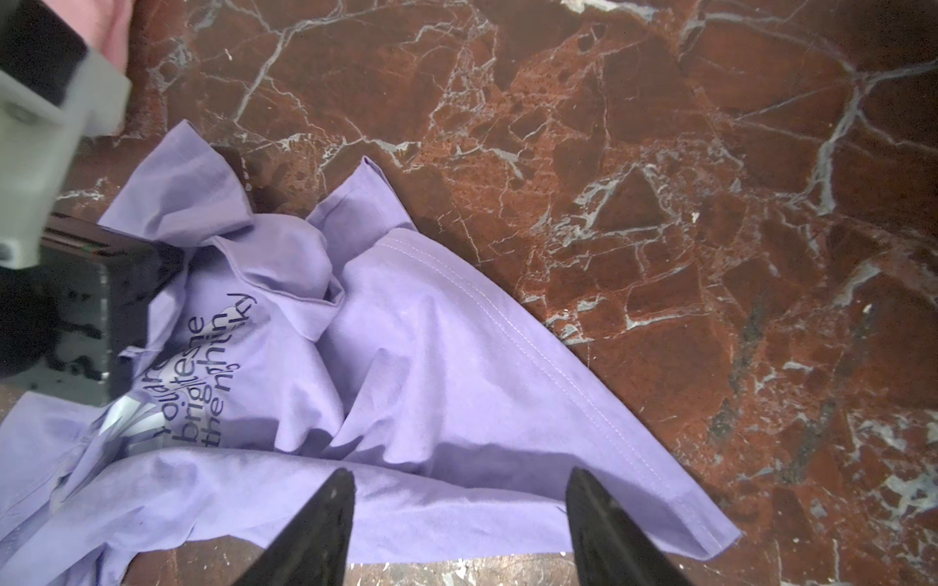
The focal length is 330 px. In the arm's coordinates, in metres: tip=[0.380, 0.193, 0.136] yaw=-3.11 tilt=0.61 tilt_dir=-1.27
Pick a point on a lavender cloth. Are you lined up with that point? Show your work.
Lavender cloth: at (337, 348)
Going straight down, the gripper lands at: (488, 400)
Error right in the picture ≈ -0.105 m
Error up in the picture ≈ 0.031 m
Picture right, in the arm's axes = (cos(yaw), sin(yaw)) = (cos(-3.11), sin(-3.11)) = (-1.000, -0.032)
Picture up, in the arm's axes = (-sin(yaw), cos(yaw)) = (0.032, -1.000)
Move = error right * picture right + error up * picture up = -0.105 * (-1.000, -0.032) + 0.031 * (0.032, -1.000) = (0.106, -0.028) m
Target = tip + move = (0.380, 0.193) + (0.106, -0.028) = (0.486, 0.165) m
Distance to move = sqrt(0.106^2 + (-0.028)^2) = 0.110 m
Lined up (within 0.02 m)? 0.110 >= 0.02, so no
